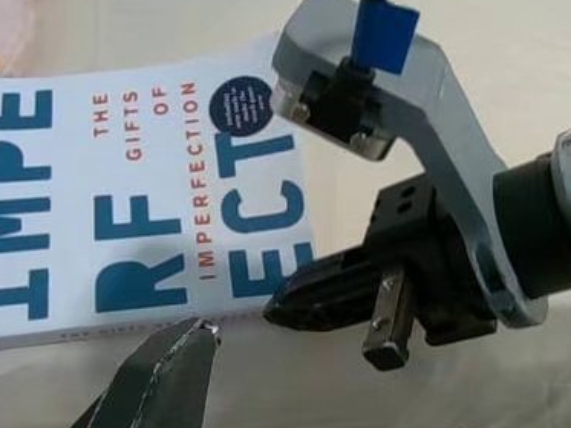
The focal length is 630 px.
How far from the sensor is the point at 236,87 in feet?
1.134

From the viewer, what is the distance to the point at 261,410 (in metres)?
0.296

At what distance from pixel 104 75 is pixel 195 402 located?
28.9cm

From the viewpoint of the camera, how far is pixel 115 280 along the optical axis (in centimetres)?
29.6

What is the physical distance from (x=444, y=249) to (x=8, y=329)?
7.52 inches

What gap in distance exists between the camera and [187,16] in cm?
56.3

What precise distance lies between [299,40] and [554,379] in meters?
0.243

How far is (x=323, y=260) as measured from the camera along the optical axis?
0.884 feet

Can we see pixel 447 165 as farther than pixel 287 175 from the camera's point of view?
No

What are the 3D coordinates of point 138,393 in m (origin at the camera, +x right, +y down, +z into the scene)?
(-0.019, 0.023, 0.080)

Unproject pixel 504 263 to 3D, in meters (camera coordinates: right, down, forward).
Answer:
(0.075, 0.017, 0.206)

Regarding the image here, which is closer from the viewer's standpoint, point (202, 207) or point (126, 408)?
point (126, 408)

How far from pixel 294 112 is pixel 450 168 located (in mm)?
51

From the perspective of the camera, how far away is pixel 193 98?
1.134 feet

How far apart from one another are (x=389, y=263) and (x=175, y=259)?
11.5cm

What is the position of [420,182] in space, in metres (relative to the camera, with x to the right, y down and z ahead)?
(0.053, -0.012, 0.244)

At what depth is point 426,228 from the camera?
0.729ft

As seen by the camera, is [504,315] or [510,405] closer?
[504,315]

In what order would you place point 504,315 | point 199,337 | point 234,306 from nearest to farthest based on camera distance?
point 199,337 < point 504,315 < point 234,306

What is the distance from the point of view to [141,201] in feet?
1.043

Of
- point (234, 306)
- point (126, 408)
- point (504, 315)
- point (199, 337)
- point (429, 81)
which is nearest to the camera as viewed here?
point (126, 408)

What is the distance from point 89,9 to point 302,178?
1.064 ft

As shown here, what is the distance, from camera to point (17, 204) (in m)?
0.312
